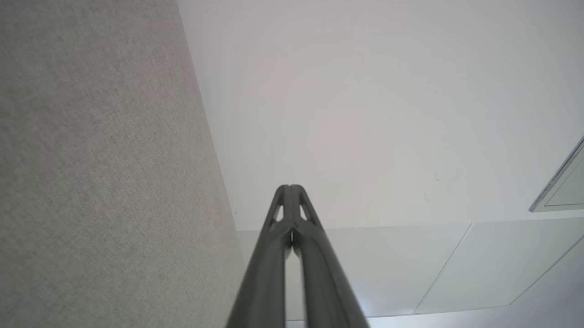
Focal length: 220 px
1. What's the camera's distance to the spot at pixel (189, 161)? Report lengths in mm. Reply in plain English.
I'd say 305 millimetres.
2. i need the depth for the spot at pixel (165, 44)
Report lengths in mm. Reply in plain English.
Roughly 251 millimetres from the viewpoint.
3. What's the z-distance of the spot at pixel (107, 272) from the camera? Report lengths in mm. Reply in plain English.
Close to 168 millimetres.
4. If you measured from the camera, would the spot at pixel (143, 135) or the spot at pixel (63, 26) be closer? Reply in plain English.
The spot at pixel (63, 26), by the look of it.
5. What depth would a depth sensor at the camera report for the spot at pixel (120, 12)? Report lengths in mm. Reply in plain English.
The spot at pixel (120, 12) sits about 185 millimetres away.
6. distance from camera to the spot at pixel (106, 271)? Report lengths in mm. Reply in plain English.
It's 167 millimetres away.
